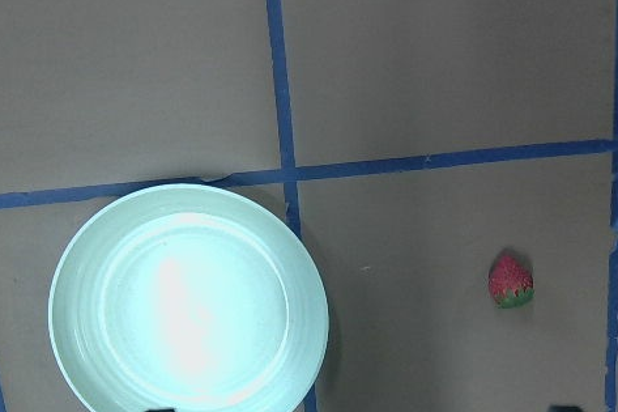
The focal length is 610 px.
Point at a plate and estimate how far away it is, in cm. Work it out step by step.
Location: (188, 309)
Endpoints: (54, 278), (323, 354)
Size in the image = √((323 − 54)² + (354 − 278)²) = 280 px
Actual size ≈ 19.9 cm
Distance = focal length × actual size ÷ size in the image = 610 × 19.9 ÷ 280 = 43.4 cm
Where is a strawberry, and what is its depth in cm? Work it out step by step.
Location: (510, 280)
Endpoints: (510, 255), (510, 308)
Size in the image = 308 − 255 = 53 px
Actual size ≈ 4.0 cm
Distance = focal length × actual size ÷ size in the image = 610 × 4.0 ÷ 53 = 46.0 cm
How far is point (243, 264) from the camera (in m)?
0.447
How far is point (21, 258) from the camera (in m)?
0.446
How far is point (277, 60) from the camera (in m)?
0.421
